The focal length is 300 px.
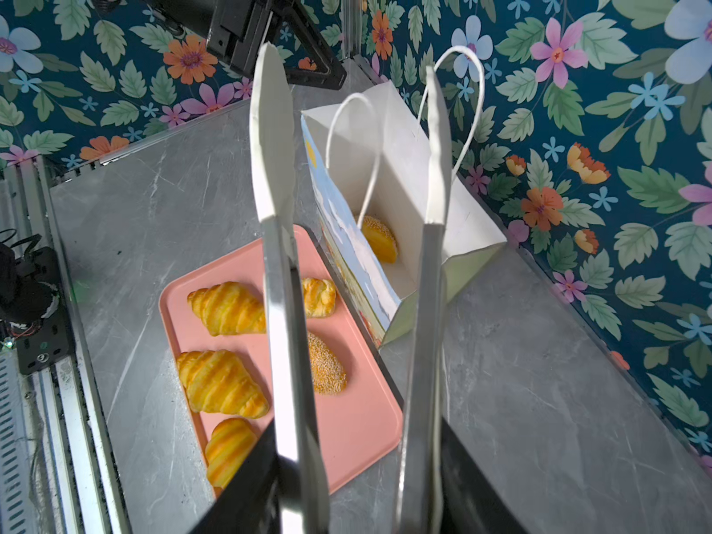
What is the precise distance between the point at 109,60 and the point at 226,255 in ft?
1.381

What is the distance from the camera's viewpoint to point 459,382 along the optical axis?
474 millimetres

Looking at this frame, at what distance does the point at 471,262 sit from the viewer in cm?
27.9

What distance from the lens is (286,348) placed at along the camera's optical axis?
79 millimetres

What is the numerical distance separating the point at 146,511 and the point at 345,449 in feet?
0.902

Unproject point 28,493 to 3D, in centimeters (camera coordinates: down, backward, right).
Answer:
(28.1, -40.8, -43.6)

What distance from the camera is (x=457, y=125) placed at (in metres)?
0.587

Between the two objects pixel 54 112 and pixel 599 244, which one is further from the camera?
pixel 54 112

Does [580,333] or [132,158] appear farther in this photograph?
[132,158]

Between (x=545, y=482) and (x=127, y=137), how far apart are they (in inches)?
39.18

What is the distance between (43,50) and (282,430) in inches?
30.31

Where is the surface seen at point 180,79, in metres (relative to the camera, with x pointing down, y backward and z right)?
(-0.383, -0.638, -0.382)

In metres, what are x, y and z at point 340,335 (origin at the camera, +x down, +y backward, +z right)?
(0.104, -0.492, -0.024)

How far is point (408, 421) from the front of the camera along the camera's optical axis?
7.4 centimetres

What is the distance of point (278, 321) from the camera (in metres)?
0.081

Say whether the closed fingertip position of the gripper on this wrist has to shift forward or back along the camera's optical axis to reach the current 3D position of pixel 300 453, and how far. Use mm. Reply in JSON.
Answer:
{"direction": "back", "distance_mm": 24}

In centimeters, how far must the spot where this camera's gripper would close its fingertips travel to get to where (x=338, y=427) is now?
39.1

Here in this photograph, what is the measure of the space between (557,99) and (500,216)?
0.733ft

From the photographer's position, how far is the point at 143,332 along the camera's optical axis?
1.614 feet

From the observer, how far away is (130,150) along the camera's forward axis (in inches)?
25.44

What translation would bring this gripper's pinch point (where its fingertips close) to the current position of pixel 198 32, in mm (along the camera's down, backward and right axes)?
(-216, -129, -120)

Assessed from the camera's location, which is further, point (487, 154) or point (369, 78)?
point (369, 78)

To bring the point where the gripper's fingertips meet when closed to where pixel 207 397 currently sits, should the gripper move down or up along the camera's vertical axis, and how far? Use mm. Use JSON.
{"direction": "down", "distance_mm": 120}

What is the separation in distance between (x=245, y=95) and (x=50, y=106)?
375 millimetres

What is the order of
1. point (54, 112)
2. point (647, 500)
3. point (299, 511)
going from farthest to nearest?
point (54, 112)
point (647, 500)
point (299, 511)

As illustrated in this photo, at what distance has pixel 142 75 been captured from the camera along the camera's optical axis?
0.597m

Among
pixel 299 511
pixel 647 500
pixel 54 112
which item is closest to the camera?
pixel 299 511
